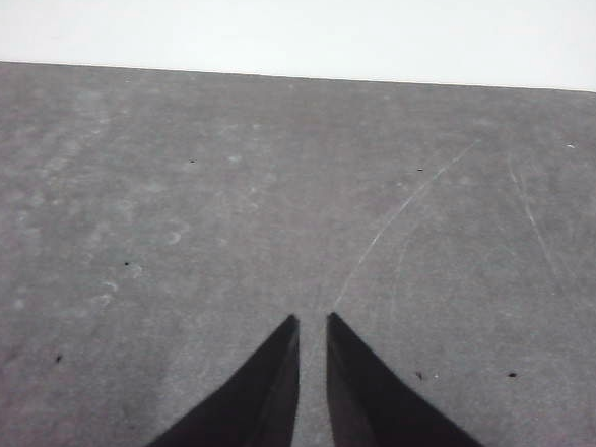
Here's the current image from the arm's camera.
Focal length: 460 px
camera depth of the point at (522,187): 435 mm
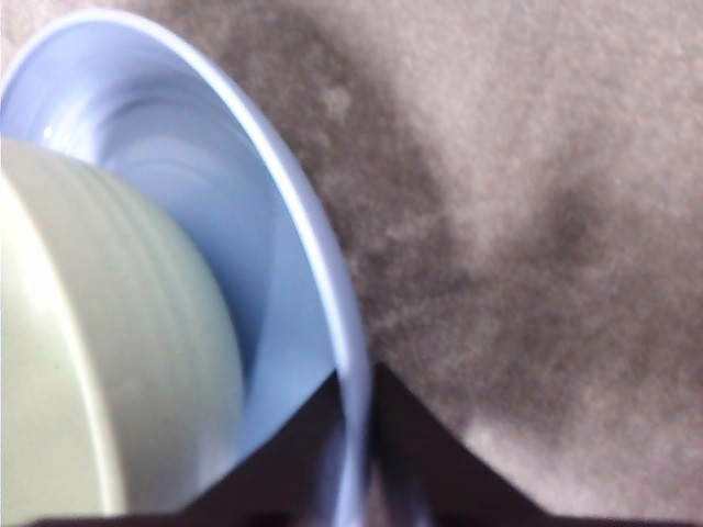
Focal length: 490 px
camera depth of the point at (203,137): 150 mm
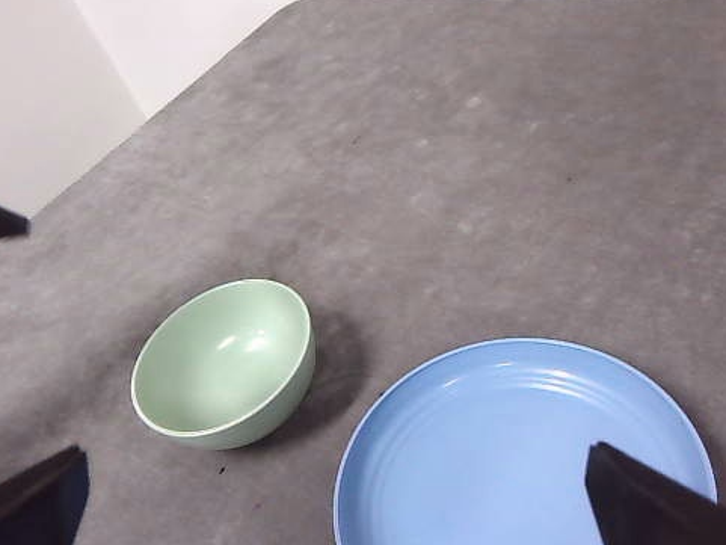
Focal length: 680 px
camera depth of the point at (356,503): 397 mm
